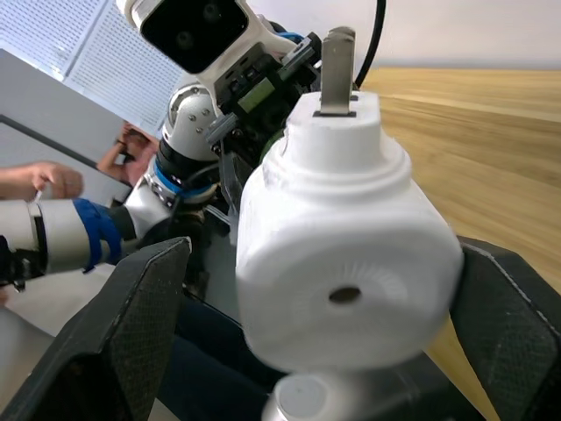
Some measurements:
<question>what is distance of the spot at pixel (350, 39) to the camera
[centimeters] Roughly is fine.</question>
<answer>8 cm.</answer>
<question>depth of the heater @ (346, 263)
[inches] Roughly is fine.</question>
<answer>3 in.</answer>
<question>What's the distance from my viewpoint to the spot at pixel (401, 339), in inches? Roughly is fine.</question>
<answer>4 in.</answer>
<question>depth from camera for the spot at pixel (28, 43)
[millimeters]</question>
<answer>1157 mm.</answer>
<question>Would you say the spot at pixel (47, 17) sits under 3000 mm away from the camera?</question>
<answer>Yes.</answer>
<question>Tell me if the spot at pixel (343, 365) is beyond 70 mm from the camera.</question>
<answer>Yes.</answer>
